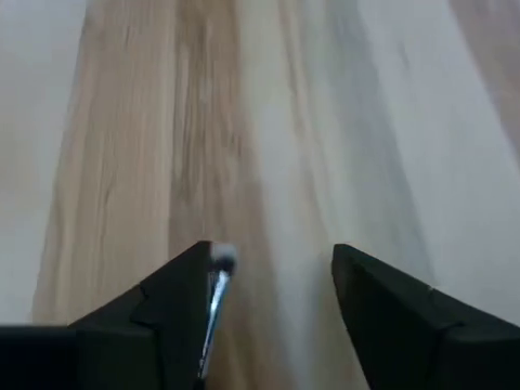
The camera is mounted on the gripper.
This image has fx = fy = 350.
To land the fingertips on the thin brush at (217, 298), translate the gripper 0.018 metres to the left, 0.014 metres down and 0.003 metres back.
